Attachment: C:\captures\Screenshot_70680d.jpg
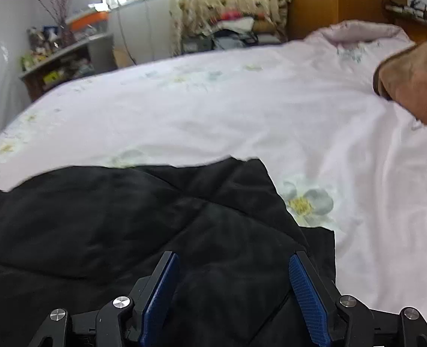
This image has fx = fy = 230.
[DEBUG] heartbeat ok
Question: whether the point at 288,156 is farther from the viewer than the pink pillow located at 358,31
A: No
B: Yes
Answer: A

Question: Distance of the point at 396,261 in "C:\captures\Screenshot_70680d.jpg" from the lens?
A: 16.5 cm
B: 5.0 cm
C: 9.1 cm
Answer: A

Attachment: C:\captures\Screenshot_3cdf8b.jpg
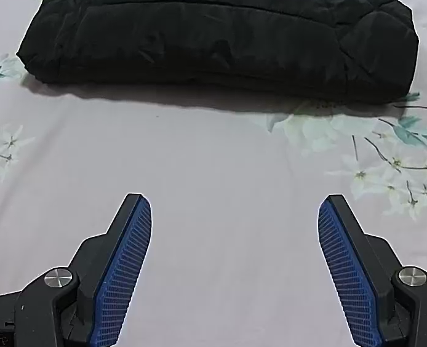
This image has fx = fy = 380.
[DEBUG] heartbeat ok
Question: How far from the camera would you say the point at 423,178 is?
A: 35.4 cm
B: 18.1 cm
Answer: A

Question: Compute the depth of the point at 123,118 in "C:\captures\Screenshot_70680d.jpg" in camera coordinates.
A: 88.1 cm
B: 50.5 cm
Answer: B

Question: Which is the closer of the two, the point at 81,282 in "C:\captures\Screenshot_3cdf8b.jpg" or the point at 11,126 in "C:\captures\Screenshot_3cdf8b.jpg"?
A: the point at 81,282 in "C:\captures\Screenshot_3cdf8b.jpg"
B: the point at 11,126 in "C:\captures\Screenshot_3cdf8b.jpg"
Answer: A

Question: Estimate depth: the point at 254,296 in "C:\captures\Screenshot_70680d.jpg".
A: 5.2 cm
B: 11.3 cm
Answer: B

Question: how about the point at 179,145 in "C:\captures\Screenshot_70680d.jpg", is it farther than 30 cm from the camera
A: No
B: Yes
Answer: B

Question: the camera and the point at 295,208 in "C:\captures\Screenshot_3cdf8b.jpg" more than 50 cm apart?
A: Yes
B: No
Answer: B

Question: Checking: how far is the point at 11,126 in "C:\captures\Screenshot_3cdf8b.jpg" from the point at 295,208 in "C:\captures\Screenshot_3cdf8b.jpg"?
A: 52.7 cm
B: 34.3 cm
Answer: B

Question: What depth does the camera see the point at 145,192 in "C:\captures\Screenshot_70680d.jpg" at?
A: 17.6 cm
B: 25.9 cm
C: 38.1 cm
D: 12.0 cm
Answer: A

